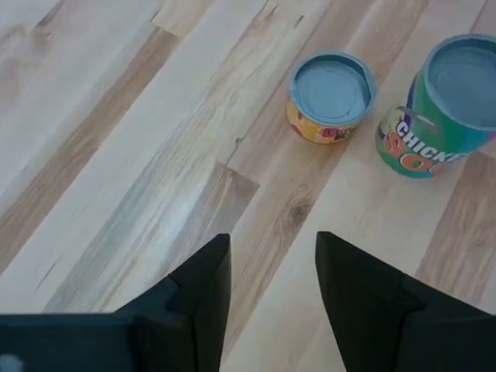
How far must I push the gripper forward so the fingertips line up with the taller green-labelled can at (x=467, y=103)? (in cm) 10.5 centimeters.
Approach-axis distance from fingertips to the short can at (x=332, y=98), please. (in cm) 16.6 centimeters.
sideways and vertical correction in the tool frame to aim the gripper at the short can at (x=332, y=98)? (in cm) Right: 5.8 centimeters, then up: 3.4 centimeters.
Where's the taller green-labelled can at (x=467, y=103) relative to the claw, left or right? Right.
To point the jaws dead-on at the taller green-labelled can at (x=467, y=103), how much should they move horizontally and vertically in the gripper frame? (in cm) Right: 12.2 centimeters, then up: 3.6 centimeters.
